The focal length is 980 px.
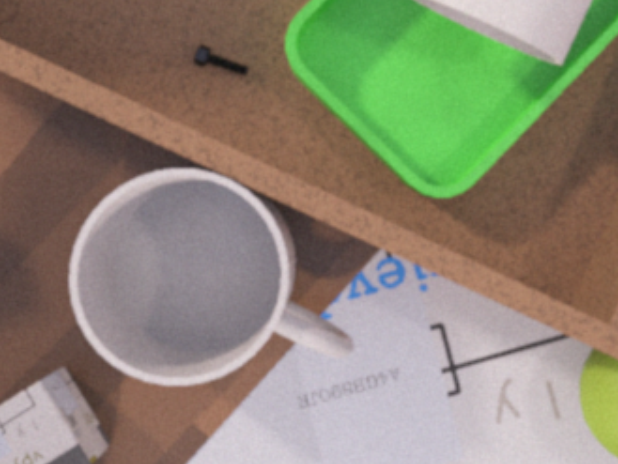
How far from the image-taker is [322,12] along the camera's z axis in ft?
1.587

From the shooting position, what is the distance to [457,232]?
19.44 inches

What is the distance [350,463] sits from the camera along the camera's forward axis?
50.2 centimetres

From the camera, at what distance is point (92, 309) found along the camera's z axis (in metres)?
0.442

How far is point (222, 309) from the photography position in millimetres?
497

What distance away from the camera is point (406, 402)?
19.70 inches

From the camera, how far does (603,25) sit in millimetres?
486

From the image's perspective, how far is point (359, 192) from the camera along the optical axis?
49.4 cm
